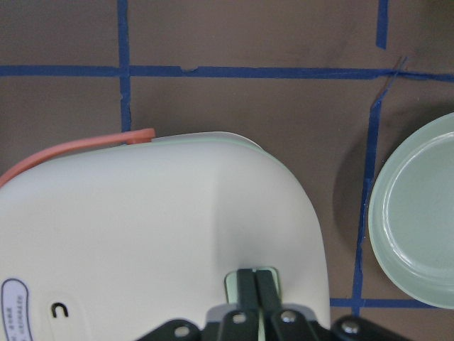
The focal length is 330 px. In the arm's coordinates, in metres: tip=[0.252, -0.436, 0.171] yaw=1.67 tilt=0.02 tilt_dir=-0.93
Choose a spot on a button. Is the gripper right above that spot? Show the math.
Button: pixel (233, 285)
Where the gripper would land: (242, 205)
Error right in the image: about -0.009 m
Error up in the image: about 0.004 m
Image right, in the arm's axes = (cos(yaw), sin(yaw)) = (cos(1.67), sin(1.67)) = (-0.099, 0.995)
Image up, in the arm's axes = (-sin(yaw), cos(yaw)) = (-0.995, -0.099)
Move = error right * image right + error up * image up = -0.009 * (-0.099, 0.995) + 0.004 * (-0.995, -0.099) = (-0.003, -0.009) m
New position = tip + move = (0.252, -0.436) + (-0.003, -0.009) = (0.249, -0.445) m
Length of the move = sqrt((-0.003)^2 + (-0.009)^2) = 0.009 m
Lined up (within 0.02 m)? 0.009 < 0.02, so yes
